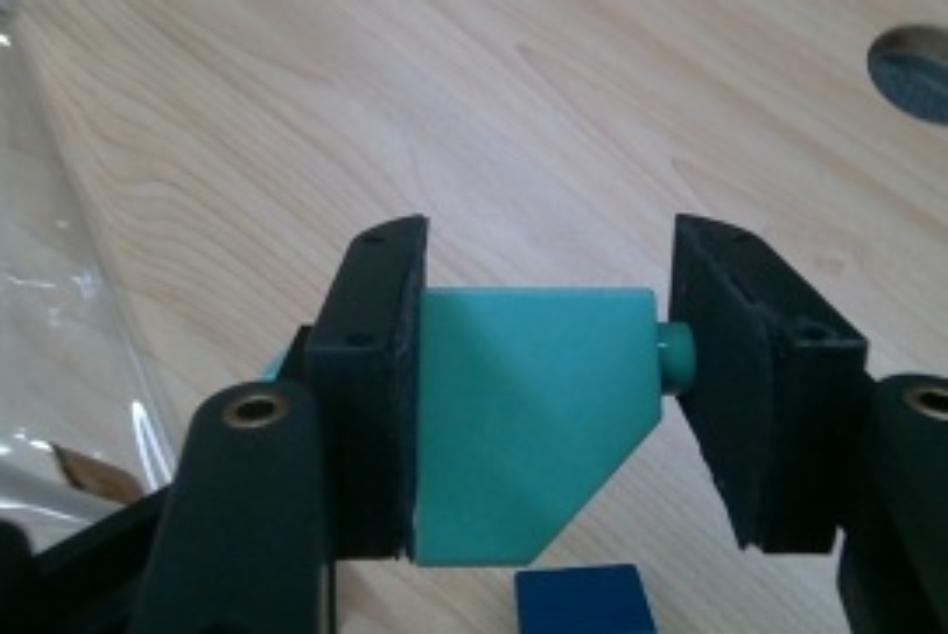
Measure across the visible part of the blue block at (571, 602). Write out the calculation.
True size: about 3.0 cm
Endpoints: (519, 602), (645, 602)
Size in the image = 645 - 519 = 126 px
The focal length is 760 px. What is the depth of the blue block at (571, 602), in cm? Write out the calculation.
Depth = focal length * true size / size in the image = 760 * 3.0 / 126 = 18.1 cm
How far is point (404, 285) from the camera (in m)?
0.084
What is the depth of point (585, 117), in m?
0.279
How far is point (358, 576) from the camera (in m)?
0.206
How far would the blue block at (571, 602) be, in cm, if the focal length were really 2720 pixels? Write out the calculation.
Depth = focal length * true size / size in the image = 2720 * 3.0 / 126 = 64.8 cm
